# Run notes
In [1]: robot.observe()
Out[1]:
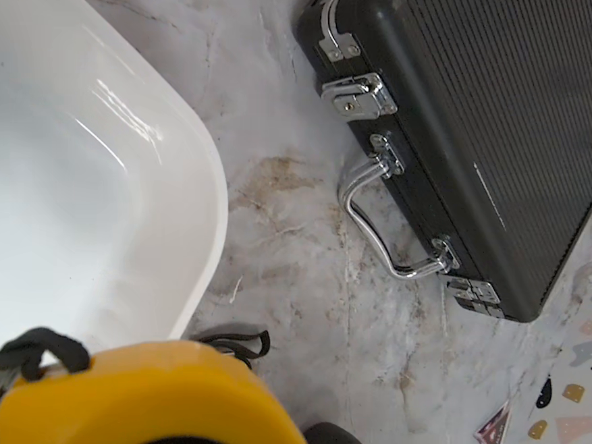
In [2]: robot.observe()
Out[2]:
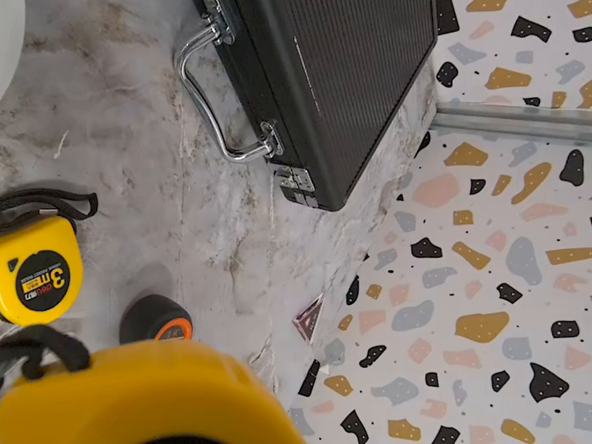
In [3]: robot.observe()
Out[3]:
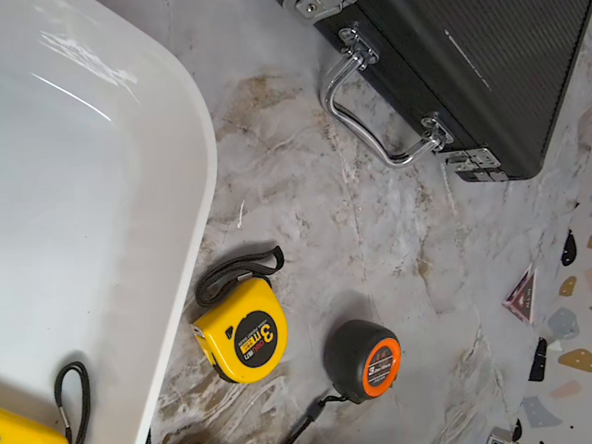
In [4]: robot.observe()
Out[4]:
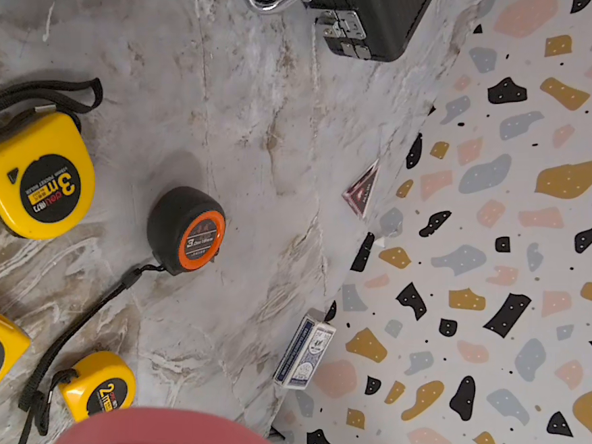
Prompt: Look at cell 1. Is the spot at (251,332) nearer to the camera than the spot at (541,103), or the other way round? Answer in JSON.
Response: {"value": "spot at (251,332)"}

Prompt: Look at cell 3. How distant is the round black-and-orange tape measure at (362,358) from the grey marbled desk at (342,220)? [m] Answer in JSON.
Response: {"value_m": 0.100}

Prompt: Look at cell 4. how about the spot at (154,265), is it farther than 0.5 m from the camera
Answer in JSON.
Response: {"value": false}

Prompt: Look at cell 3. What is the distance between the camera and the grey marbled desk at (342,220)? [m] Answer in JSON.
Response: {"value_m": 0.380}

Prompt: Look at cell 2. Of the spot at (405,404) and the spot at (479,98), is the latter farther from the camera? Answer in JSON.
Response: {"value": true}

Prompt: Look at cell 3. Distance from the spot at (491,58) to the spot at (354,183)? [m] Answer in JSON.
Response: {"value_m": 0.115}

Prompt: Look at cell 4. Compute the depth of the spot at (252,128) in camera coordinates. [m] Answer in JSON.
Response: {"value_m": 0.380}

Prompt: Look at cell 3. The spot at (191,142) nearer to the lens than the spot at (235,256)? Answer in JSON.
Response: {"value": true}

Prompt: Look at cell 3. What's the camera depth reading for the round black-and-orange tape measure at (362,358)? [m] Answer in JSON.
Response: {"value_m": 0.350}

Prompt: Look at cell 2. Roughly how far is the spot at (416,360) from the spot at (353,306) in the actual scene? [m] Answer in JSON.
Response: {"value_m": 0.115}

